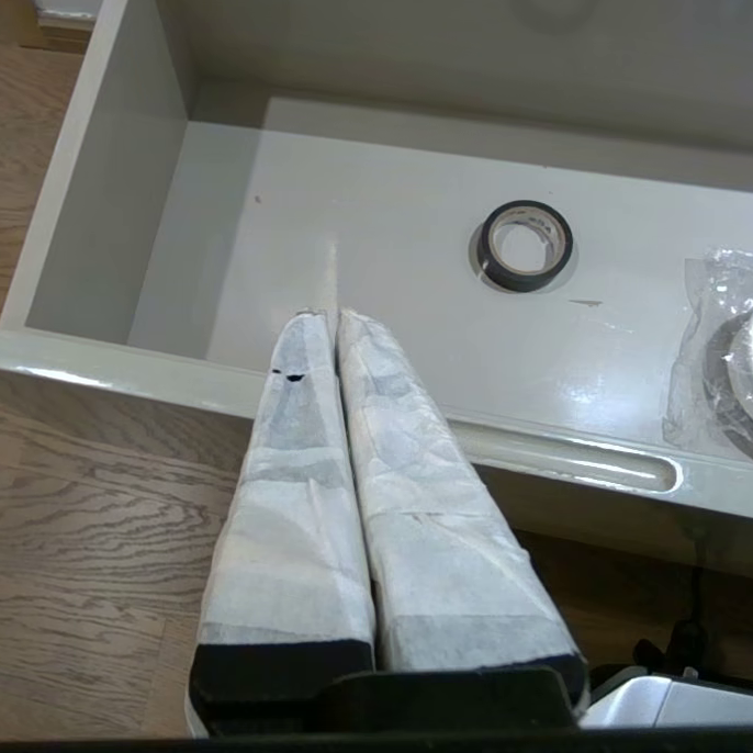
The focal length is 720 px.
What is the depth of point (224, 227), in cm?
55.1
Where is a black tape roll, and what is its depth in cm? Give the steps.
Location: (537, 216)
Edge pixels: (489, 278), (557, 211)
Apparent size = sqrt((557 - 489)^2 + (278 - 211)^2) = 95 px
Physical size ≈ 7.0 cm
Depth = focal length * physical size / apparent size = 720 * 7.0 / 95 = 53.1 cm
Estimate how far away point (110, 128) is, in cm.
44.0
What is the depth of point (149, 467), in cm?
90.3
